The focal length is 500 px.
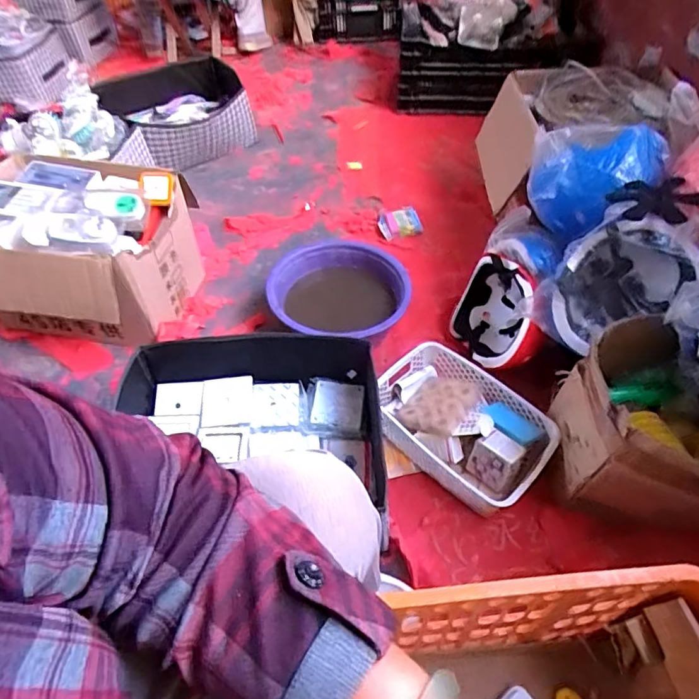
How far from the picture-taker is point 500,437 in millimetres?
817

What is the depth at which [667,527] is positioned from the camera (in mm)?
785

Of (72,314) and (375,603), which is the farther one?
(72,314)

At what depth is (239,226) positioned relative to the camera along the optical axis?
1.336 m

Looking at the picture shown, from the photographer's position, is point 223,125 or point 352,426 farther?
point 223,125

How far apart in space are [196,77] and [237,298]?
94.4 centimetres

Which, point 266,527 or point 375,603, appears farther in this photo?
point 266,527

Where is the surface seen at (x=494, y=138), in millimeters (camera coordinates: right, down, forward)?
(360, -525, 1248)

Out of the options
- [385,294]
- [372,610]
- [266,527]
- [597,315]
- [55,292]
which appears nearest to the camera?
[372,610]

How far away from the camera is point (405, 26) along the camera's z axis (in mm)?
1654

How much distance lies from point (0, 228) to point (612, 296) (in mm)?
1117

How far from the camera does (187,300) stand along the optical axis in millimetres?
1152

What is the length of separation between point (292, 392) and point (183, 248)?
435 mm

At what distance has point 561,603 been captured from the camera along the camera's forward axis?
514mm

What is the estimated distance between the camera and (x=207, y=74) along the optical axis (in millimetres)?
1555

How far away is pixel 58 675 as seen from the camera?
216 millimetres

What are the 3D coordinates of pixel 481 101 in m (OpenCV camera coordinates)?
(0.445, -0.841, 1.700)

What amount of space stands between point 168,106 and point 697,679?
1.894m

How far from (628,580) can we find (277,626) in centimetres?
40.0

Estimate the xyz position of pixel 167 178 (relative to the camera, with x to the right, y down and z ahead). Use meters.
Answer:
(-0.373, -0.351, 1.030)

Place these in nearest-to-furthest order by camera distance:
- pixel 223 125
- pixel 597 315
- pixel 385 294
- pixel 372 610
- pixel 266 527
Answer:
pixel 372 610 → pixel 266 527 → pixel 597 315 → pixel 385 294 → pixel 223 125

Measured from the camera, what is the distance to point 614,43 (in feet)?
5.147

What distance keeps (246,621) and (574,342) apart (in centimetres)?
75.4
